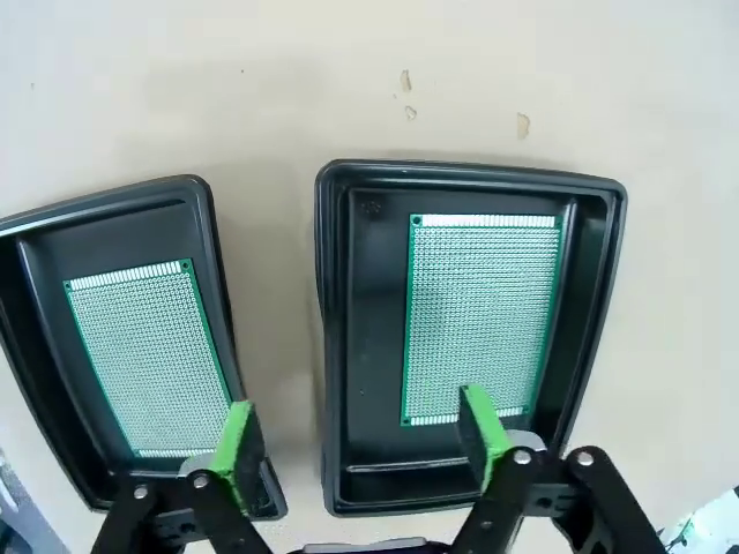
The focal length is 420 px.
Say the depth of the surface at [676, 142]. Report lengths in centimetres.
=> approx. 18.4 centimetres
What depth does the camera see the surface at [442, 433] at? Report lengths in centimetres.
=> approx. 22.9 centimetres
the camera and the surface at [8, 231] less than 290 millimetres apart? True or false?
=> true
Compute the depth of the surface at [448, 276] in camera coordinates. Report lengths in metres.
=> approx. 0.196 metres
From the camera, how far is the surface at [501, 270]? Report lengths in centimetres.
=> approx. 19.8 centimetres
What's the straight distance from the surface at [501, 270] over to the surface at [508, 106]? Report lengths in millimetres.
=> approx. 79 millimetres
